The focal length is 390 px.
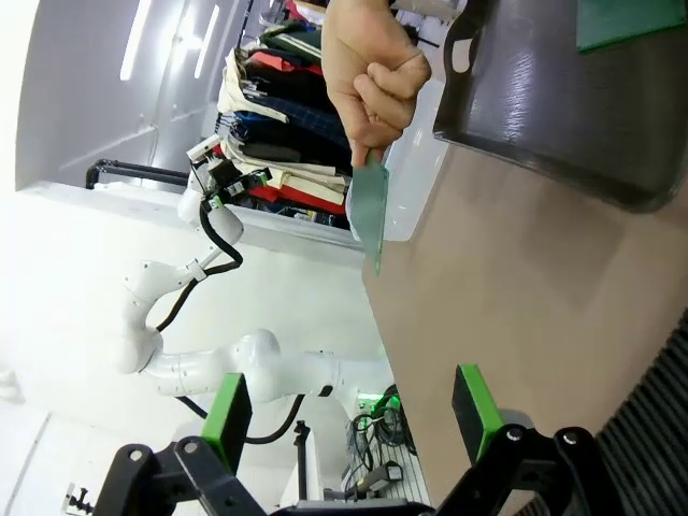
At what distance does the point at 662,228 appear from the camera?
224 mm

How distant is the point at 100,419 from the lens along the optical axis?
2401 mm

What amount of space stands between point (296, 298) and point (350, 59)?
1.833 metres

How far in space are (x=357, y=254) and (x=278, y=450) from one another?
1.551 m

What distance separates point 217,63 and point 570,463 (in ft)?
22.104

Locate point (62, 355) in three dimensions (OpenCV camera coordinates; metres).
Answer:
(-1.910, 0.598, 2.093)

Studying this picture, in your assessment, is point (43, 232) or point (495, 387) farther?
point (43, 232)

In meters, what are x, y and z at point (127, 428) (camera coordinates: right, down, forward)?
(-1.658, 1.231, 2.460)

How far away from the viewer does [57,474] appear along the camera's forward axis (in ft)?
6.394

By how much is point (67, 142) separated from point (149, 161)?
78.06 inches

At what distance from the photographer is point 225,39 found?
544.7 centimetres

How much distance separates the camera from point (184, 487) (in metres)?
0.089

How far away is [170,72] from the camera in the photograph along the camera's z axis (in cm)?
362.9

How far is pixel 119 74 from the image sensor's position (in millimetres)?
2482

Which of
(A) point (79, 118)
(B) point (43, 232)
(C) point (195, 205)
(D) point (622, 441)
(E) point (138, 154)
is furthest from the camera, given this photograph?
(E) point (138, 154)

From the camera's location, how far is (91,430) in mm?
2411

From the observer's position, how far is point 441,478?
0.436 metres

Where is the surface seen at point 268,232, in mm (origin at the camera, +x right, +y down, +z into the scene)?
(-424, -191, 2123)

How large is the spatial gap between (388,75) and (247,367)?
0.755m

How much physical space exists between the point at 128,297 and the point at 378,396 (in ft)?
2.175

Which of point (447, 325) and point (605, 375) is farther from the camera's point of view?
point (447, 325)

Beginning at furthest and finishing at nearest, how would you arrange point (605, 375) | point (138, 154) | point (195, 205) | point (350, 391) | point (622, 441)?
point (138, 154), point (350, 391), point (195, 205), point (605, 375), point (622, 441)
